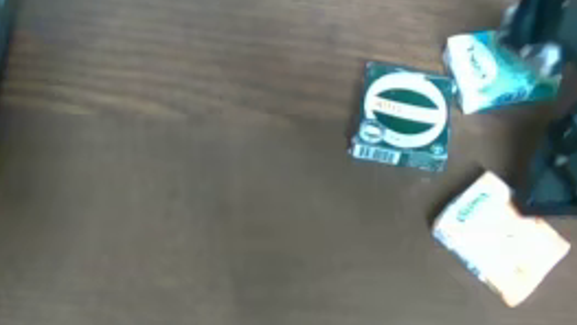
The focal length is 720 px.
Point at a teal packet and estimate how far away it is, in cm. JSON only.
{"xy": [499, 82], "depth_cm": 49.0}
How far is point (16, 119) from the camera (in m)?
0.46
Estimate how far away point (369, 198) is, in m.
0.48
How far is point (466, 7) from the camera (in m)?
0.54
